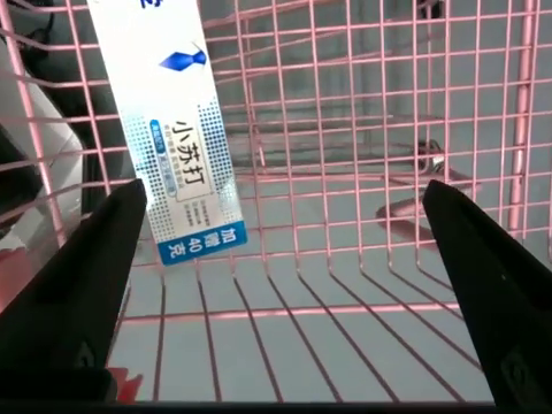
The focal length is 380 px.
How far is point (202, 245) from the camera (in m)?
0.252
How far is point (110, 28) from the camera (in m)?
0.210
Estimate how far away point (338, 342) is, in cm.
99.7
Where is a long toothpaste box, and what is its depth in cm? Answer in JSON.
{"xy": [148, 30], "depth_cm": 21.6}
